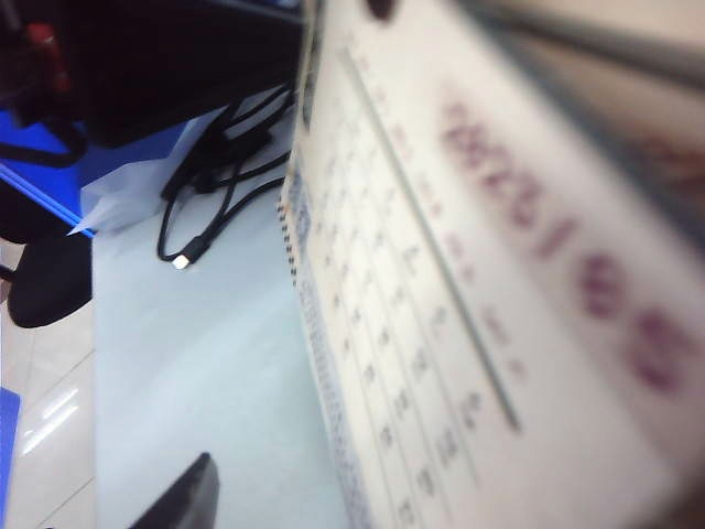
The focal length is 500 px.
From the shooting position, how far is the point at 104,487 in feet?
0.830

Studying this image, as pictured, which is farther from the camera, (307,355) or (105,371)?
(105,371)

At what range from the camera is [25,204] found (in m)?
1.415

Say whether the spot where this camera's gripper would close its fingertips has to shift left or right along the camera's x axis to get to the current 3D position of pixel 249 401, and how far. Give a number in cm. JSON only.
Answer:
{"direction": "left", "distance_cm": 4.1}

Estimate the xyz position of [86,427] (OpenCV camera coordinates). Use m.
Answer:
(-0.950, 0.572, 1.756)

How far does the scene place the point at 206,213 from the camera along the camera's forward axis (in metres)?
0.363

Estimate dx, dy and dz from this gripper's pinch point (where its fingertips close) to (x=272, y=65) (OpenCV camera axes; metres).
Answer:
(-0.020, -0.104, 0.075)

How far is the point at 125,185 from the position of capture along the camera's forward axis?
0.393 meters

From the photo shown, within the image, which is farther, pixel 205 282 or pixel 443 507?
pixel 205 282

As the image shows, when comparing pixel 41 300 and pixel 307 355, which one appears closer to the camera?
pixel 307 355

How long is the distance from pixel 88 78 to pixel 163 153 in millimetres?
303

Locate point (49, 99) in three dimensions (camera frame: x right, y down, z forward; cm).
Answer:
(-9.5, -5.0, 15.5)

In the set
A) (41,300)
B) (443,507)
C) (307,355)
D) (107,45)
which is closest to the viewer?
(443,507)

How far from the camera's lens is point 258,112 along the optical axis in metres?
0.398

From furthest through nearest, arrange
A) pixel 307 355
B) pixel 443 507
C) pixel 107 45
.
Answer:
pixel 307 355, pixel 107 45, pixel 443 507

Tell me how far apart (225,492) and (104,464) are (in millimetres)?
95

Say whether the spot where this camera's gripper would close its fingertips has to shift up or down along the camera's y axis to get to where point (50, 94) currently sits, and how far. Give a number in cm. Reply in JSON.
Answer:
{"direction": "up", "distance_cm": 8.9}

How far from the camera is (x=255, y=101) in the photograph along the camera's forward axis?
408mm

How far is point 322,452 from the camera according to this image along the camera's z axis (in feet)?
0.633

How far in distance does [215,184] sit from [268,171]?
0.166ft

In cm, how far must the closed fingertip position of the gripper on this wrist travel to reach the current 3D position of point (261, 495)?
11.9

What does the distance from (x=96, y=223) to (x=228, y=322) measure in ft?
0.689

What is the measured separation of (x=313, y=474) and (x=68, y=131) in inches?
6.04

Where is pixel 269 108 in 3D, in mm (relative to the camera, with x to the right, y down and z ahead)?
(-70, -120, 392)

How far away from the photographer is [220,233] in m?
0.337

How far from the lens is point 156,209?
0.410 metres

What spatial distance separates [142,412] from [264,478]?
0.345ft
